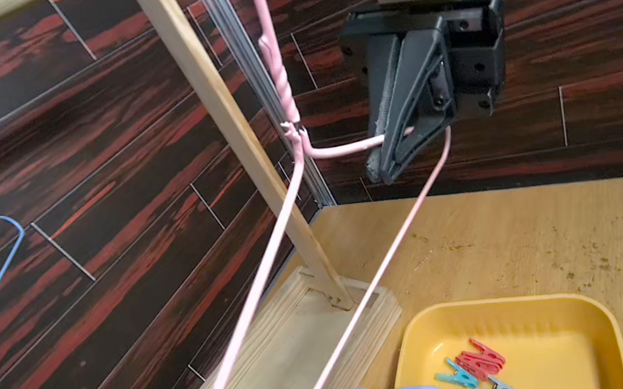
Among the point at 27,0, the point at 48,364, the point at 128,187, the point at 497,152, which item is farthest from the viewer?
the point at 497,152

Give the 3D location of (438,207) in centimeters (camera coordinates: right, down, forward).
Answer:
(26.0, 2.8, 75.5)

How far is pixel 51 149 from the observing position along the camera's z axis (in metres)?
0.588

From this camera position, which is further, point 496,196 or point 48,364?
point 496,196

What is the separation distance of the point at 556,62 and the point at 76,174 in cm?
74.5

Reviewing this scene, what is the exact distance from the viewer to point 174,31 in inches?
17.97

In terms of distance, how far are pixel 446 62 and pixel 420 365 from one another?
387 mm

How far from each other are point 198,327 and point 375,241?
379 mm

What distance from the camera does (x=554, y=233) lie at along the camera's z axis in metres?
0.569

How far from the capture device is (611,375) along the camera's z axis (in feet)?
1.198

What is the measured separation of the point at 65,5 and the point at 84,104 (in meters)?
0.130

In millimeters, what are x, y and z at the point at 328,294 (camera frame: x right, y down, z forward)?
(32, 163, 645)

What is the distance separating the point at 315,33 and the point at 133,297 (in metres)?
0.549

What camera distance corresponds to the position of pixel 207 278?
0.760m

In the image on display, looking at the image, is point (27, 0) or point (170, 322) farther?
point (170, 322)

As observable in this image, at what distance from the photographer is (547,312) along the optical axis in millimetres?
431

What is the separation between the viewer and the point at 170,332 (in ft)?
2.259

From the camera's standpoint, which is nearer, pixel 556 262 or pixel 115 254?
pixel 556 262

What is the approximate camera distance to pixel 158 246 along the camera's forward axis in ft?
2.260

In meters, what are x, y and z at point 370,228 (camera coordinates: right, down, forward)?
(0.130, 0.072, 0.811)

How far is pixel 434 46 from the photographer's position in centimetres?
22.3

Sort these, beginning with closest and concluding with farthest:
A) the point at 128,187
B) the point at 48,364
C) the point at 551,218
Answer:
1. the point at 48,364
2. the point at 551,218
3. the point at 128,187

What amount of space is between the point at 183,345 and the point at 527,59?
2.447 ft
